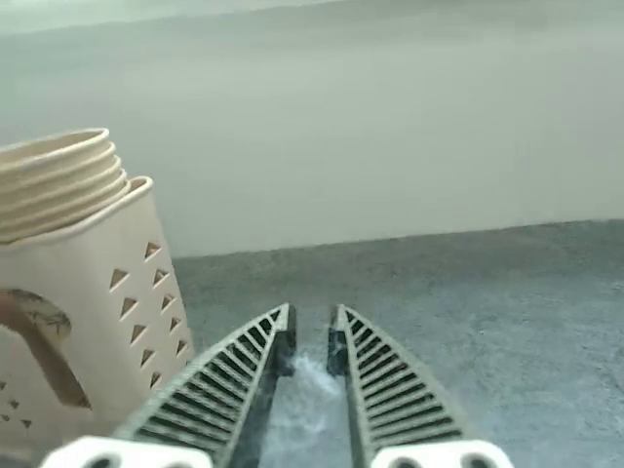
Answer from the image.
Tell me the distance from the camera to the spot at pixel (266, 353). 10.9 centimeters
In this picture, how far from the camera is the spot at pixel (387, 227)? 48.9 centimeters
Can you tell if the spot at pixel (321, 77) is closer to the camera than the spot at pixel (414, 220)? Reply YES or NO. YES
Which is closer to where the photo was taken from, the spot at pixel (309, 52) or the spot at pixel (97, 404)? the spot at pixel (97, 404)
Tell me the distance from the viewpoint to the spot at pixel (94, 453). 7.0 centimeters
dist the spot at pixel (97, 404) to the spot at pixel (414, 220)? 35.8 centimeters
I want to know how far the spot at pixel (321, 77) is from the spot at pixel (387, 227). 17.5 centimeters
how far is the spot at pixel (94, 453) from the spot at pixel (266, 353) in real life 4.5 centimeters
